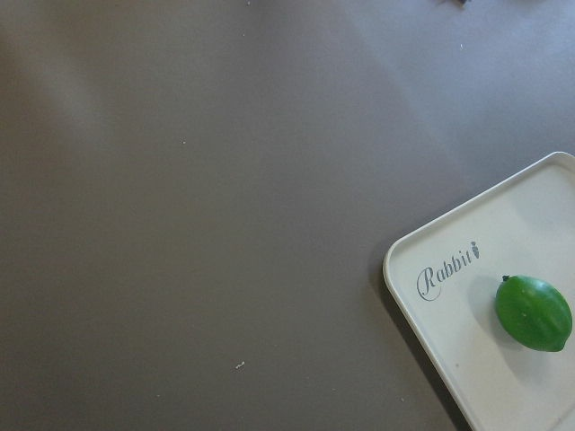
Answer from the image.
Input: Need to know if pixel [376, 340] is further from the camera than pixel [304, 129].
Output: Nope
Input: Let me know the depth of pixel [121, 239]. Report lengths in millimeters.
Output: Relative to the camera, pixel [121, 239] sits at a depth of 326 millimetres.
Input: If I'm looking through this camera, how far away is pixel [365, 406]? Report lengths in millimeters.
Output: The z-distance from the camera to pixel [365, 406] is 331 millimetres.
Input: What distance separates pixel [365, 406] from pixel [376, 340]? Report lengths in millimeters.
Output: Pixel [365, 406] and pixel [376, 340] sit about 52 millimetres from each other.
Input: Looking at this photo, what's the depth of pixel [193, 229]? Report lengths in millimeters.
Output: The estimated depth of pixel [193, 229] from the camera is 344 millimetres.
Input: Quick one: depth of pixel [494, 361]? Report lengths in millimeters.
Output: Pixel [494, 361] appears at a camera distance of 374 millimetres.
